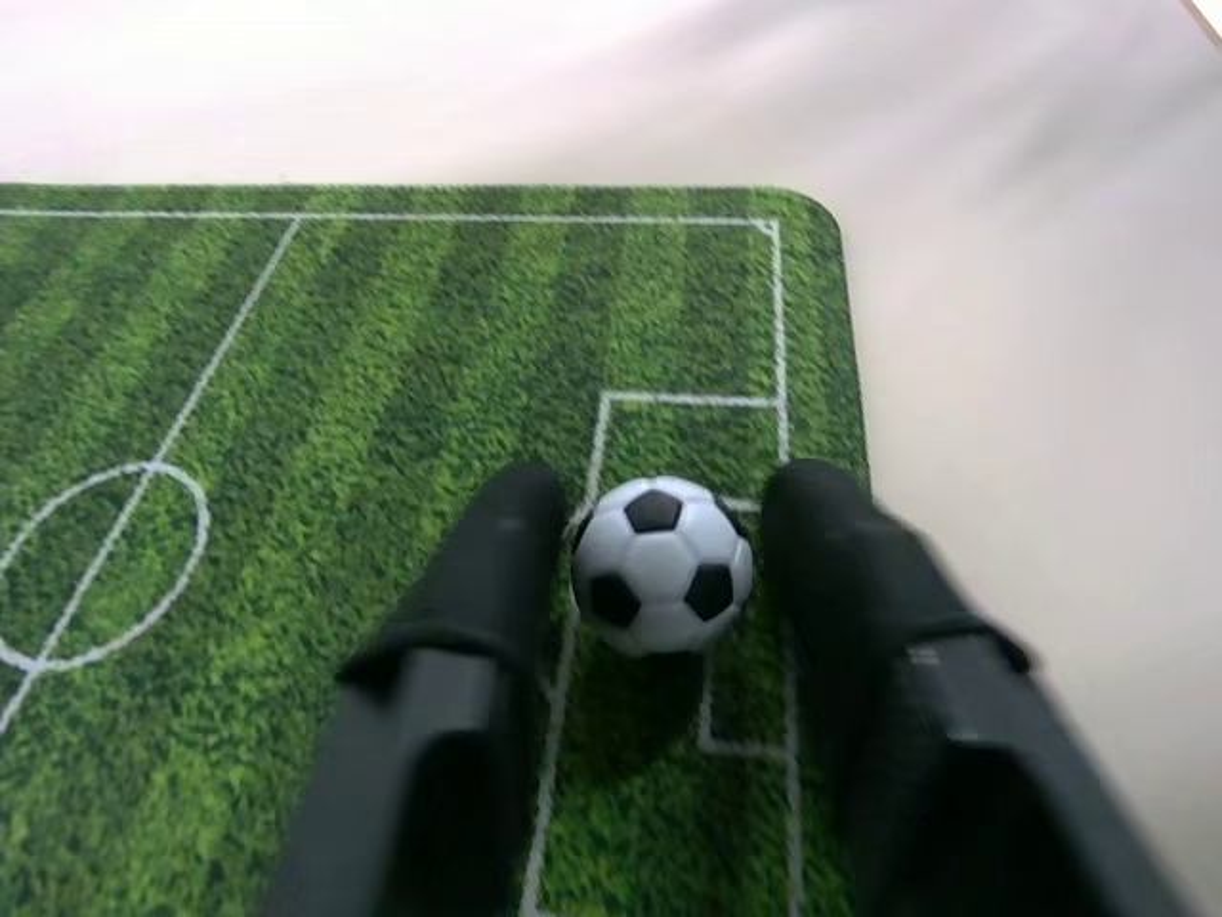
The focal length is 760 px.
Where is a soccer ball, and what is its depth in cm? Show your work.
Location: (659, 549)
Endpoints: (571, 574), (750, 557)
Size in pixels = sqrt((750 - 571)**2 + (574 - 557)**2) = 180 px
Actual size ~ 2.1 cm
Depth = focal length * actual size / size in pixels = 760 * 2.1 / 180 = 8.9 cm
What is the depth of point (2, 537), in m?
0.123
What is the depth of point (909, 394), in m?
0.129
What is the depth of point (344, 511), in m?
0.119
